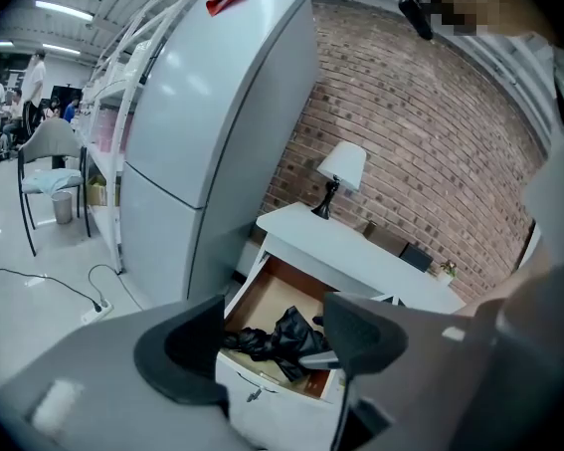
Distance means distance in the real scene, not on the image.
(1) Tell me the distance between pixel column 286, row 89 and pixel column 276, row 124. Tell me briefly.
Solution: Roughly 148 millimetres.
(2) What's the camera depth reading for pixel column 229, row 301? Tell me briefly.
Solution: Estimated at 929 millimetres.
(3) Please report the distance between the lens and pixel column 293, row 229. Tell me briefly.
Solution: Depth: 388 millimetres.
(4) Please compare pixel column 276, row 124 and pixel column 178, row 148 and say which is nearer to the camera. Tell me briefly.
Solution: Looks like pixel column 178, row 148.
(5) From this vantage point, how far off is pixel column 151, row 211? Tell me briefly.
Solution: About 421 millimetres from the camera.
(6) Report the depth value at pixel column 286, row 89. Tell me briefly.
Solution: Approximately 451 millimetres.
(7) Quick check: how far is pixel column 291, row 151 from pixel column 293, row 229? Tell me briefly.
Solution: It's about 641 millimetres.
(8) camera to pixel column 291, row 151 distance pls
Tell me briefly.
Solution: Close to 843 millimetres.
